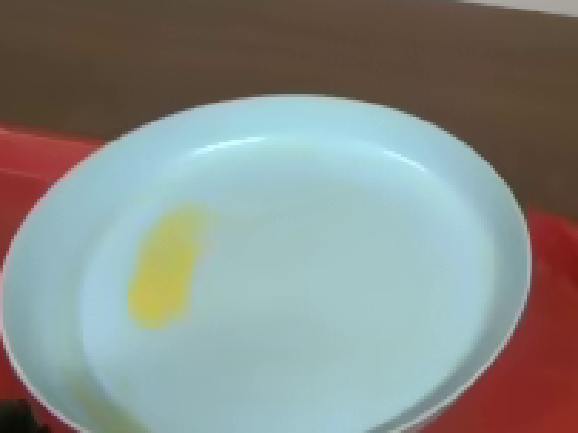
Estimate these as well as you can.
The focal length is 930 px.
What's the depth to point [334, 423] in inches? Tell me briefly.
Point [334, 423] sits 12.4 in from the camera.
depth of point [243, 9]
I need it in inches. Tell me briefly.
The camera is separated from point [243, 9] by 23.8 in.
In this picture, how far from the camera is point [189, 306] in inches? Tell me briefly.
By my estimate, point [189, 306] is 14.2 in from the camera.
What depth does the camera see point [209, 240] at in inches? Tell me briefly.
In camera coordinates, point [209, 240] has a depth of 15.2 in.
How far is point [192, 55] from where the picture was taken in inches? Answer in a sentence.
Relative to the camera, point [192, 55] sits at a depth of 21.7 in.
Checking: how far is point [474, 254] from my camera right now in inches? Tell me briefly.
The distance from the camera to point [474, 254] is 14.3 in.
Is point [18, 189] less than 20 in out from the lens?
yes
